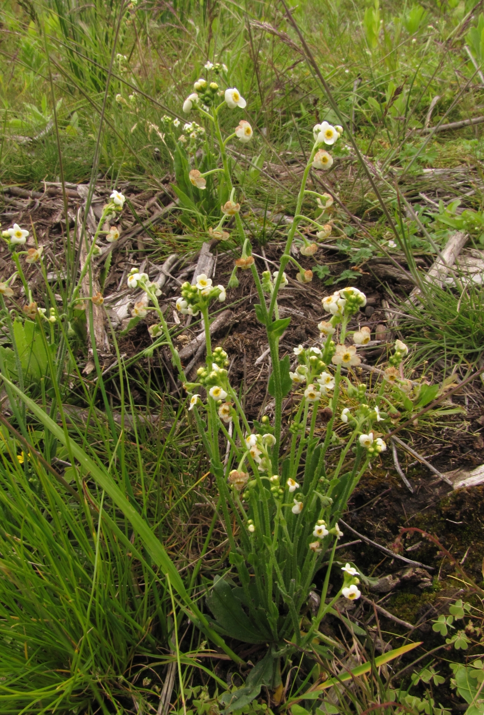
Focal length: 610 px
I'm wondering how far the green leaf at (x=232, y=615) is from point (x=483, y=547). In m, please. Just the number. 0.147
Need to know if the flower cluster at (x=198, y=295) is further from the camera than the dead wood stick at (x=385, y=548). No.
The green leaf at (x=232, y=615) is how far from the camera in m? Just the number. 0.310
